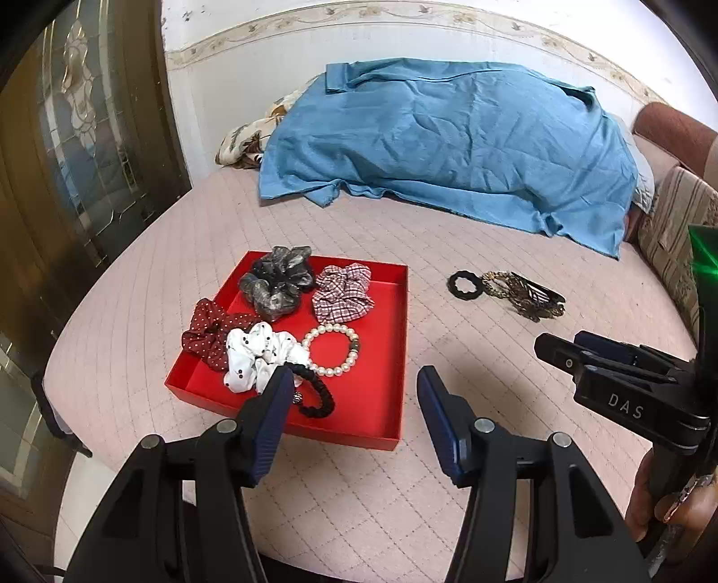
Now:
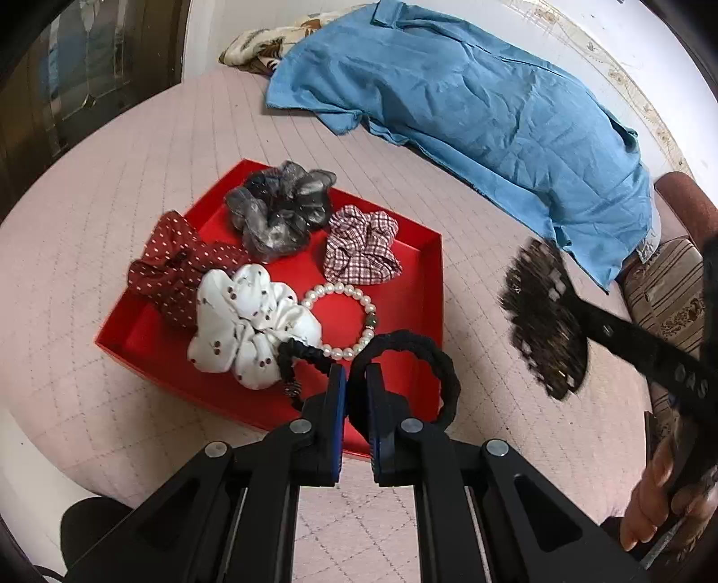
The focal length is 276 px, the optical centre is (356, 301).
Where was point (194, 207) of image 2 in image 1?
[218, 293]
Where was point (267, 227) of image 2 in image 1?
[269, 297]
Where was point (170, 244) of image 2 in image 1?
[206, 319]
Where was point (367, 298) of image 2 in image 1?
[350, 330]
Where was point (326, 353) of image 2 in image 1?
[321, 373]
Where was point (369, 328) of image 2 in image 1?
[353, 351]
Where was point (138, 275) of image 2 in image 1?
[188, 340]
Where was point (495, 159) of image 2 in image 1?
[464, 178]
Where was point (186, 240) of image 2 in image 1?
[217, 315]
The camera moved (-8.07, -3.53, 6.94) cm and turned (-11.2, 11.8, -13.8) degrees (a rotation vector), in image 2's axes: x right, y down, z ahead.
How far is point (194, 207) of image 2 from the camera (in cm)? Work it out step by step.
In image 1: (218, 293)
Lens distortion: too large to triangulate
Estimated depth ≈ 19.6 cm
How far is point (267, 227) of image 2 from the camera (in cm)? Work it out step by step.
In image 1: (269, 297)
Lens distortion: small
Corrected for the turn = (269, 297) rotated by (11.2, -11.8, 13.8) degrees = (209, 209)
Disparity in x = 209 − 267 = -58 px
Pixels from centre = 209 − 356 = -147 px
Depth = (focal length × move right − pixels from centre × move ahead) ÷ disparity = (276 × (-8.07) − (-147) × 6.94) ÷ (-58) = (-2227.32 − (-1020.18)) ÷ (-58) = -1207.14 ÷ (-58) = 20.8 cm
